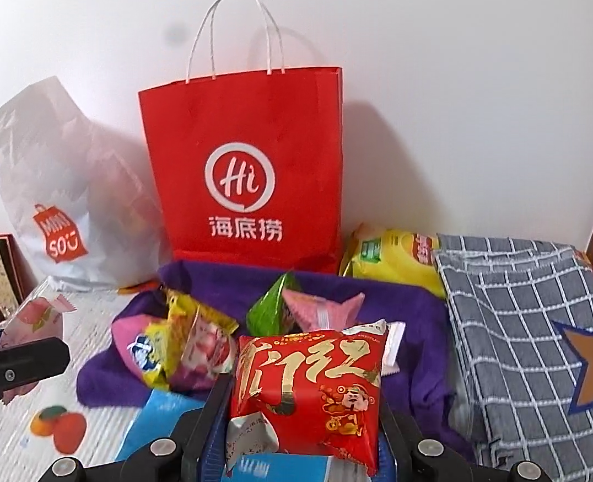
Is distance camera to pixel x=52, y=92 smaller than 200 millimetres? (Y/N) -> N.
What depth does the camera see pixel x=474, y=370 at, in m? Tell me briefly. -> The distance from the camera to pixel x=474, y=370 is 0.259 metres.
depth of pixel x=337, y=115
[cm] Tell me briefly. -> Pixel x=337, y=115 appears at a camera distance of 31.4 centimetres.
